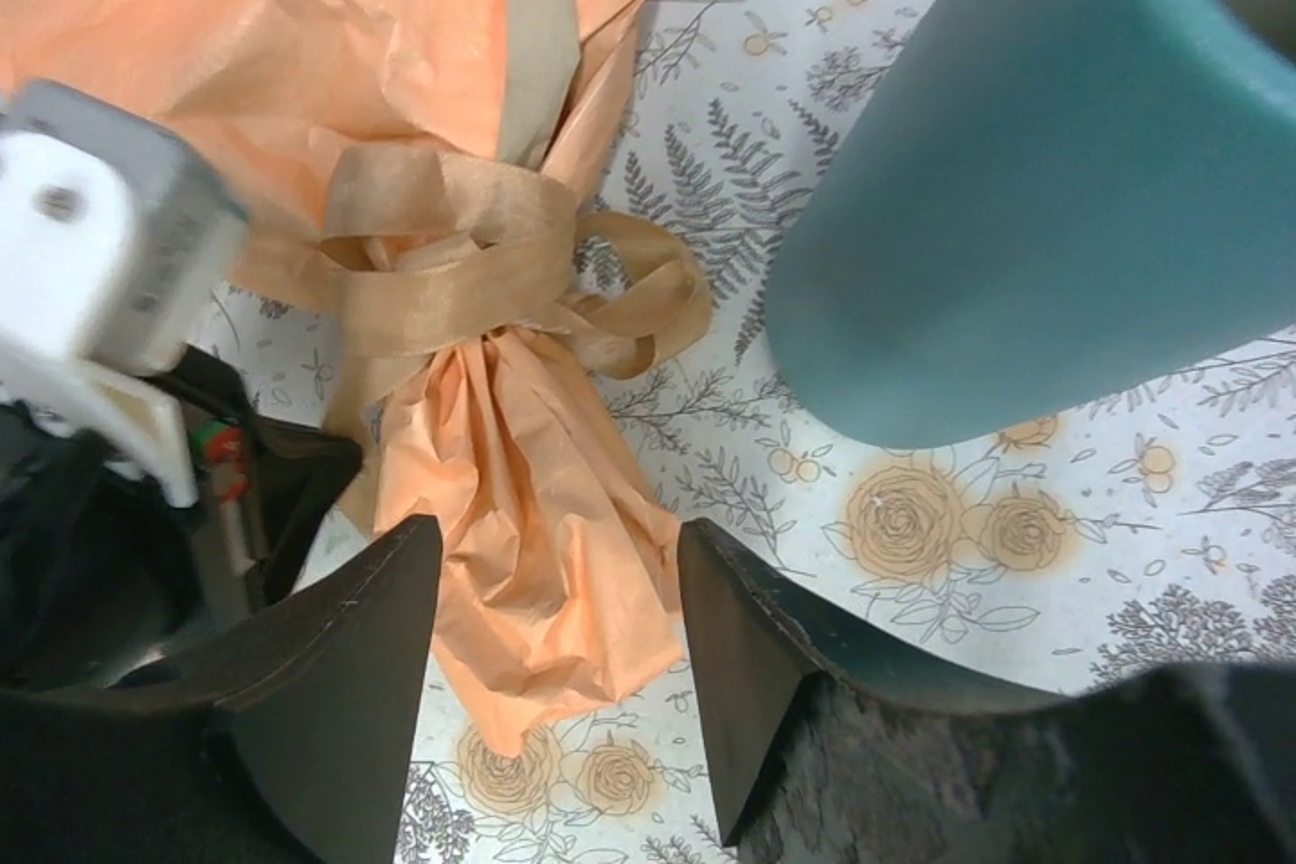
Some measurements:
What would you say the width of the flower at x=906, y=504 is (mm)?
38mm
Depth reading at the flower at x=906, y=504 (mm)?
280mm
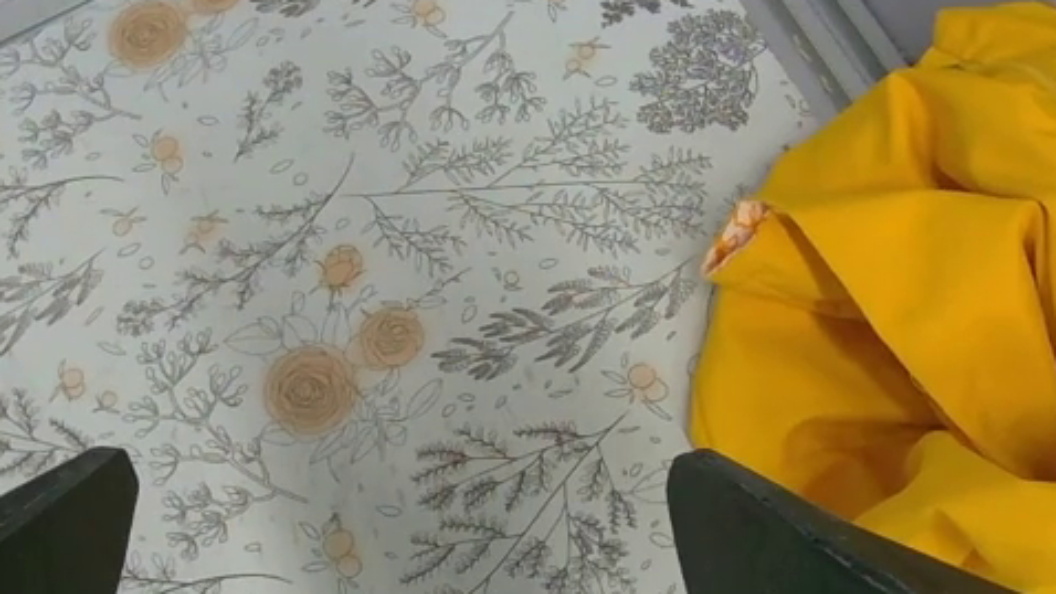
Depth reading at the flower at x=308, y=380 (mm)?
403mm
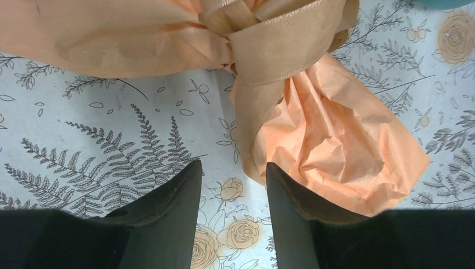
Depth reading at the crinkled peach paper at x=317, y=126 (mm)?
146mm
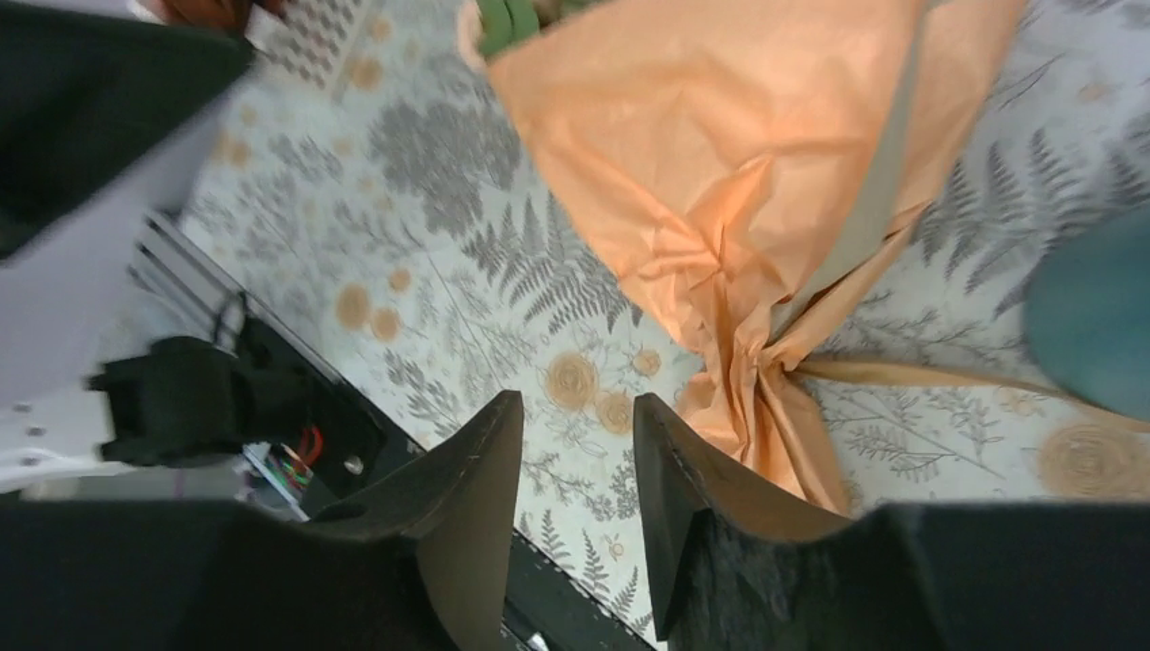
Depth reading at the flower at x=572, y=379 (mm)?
410mm
